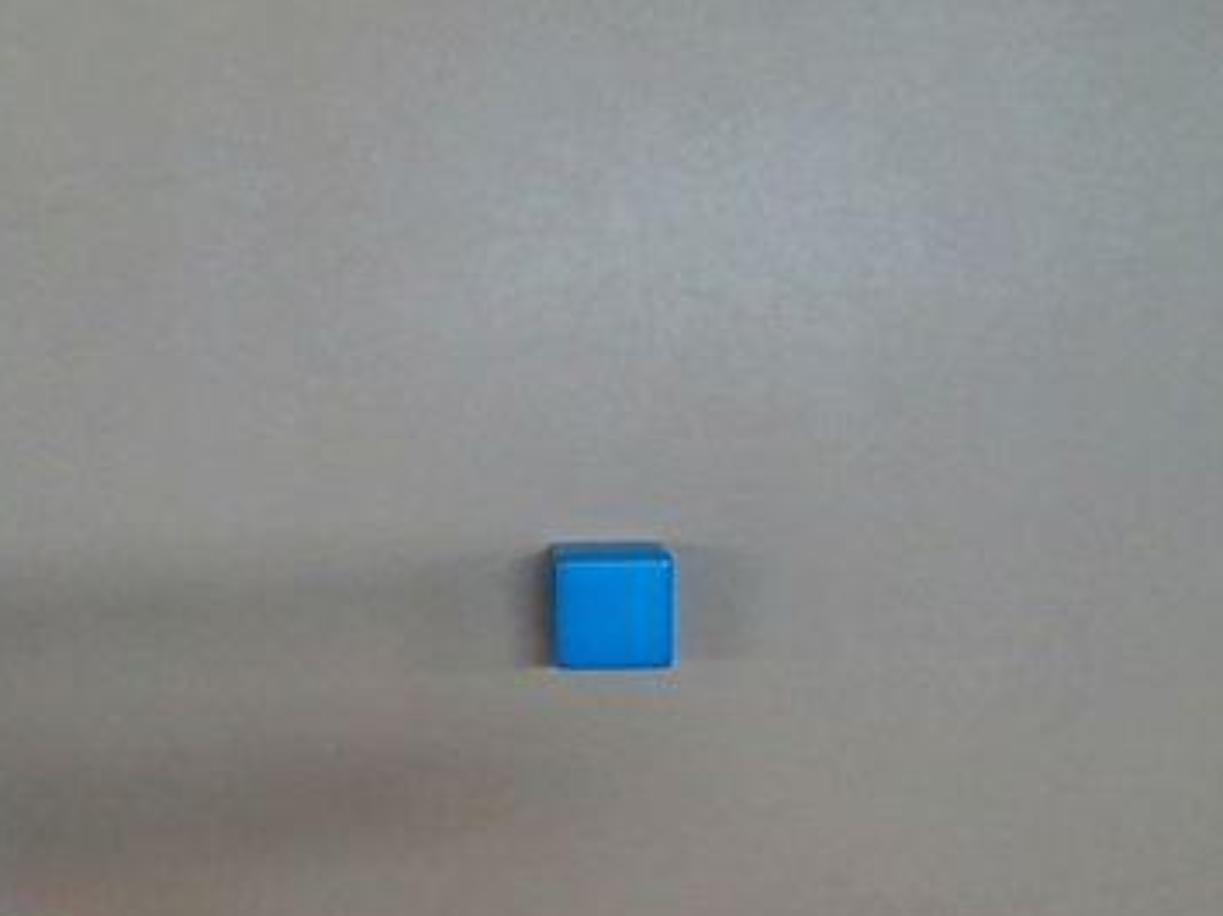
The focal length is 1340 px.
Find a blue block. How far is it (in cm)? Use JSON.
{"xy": [609, 585], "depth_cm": 56.5}
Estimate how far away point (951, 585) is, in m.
0.612
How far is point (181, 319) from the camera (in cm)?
59.1
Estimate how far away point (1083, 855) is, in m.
0.635
